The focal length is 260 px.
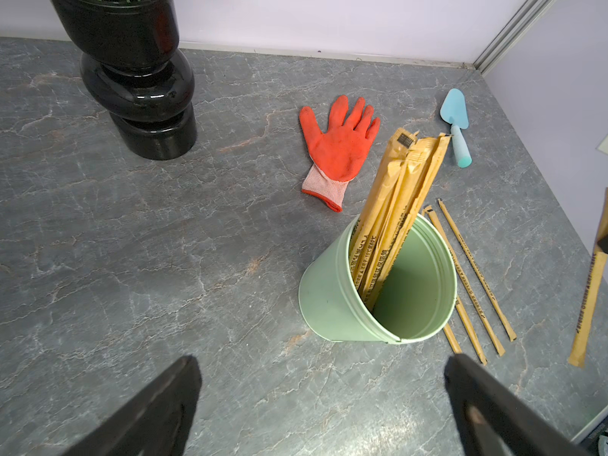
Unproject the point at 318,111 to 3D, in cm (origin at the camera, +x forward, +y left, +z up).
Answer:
(45.5, -2.7, 19.6)

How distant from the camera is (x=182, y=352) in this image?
281mm

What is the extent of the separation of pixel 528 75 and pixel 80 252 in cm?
91.6

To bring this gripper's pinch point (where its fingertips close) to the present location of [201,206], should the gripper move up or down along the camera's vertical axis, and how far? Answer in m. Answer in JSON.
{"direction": "up", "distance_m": 0.075}

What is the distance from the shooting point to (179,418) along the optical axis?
0.286ft

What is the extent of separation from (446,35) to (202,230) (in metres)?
0.690

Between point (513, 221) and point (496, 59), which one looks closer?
point (513, 221)

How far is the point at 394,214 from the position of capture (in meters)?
0.186

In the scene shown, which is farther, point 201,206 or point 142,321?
point 201,206

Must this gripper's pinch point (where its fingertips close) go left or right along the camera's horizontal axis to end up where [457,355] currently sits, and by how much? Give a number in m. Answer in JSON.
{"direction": "right", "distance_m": 0.049}

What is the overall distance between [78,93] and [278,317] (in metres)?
0.383

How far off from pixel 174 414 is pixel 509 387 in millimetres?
463

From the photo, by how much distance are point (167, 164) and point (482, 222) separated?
0.534 m

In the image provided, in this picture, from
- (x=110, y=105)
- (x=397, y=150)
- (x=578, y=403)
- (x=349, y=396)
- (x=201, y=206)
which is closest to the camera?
(x=397, y=150)

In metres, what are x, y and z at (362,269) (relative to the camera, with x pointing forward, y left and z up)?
(0.220, -0.052, -0.034)

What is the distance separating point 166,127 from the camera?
0.309m

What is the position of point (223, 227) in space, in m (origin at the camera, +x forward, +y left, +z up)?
(0.339, 0.103, 0.001)

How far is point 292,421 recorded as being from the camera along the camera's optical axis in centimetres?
28.2

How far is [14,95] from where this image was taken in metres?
0.335

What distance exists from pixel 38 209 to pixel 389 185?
1.215 ft

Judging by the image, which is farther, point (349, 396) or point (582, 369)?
point (582, 369)

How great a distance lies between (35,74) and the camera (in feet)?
1.149

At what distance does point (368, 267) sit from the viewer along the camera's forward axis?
218 mm

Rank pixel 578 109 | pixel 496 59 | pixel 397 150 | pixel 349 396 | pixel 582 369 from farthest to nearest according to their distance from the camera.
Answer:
pixel 496 59, pixel 578 109, pixel 582 369, pixel 349 396, pixel 397 150

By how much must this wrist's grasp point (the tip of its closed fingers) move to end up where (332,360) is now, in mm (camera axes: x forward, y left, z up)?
(217, -30, -101)

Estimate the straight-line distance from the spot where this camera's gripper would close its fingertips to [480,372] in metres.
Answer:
0.054

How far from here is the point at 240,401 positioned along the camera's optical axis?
0.909ft
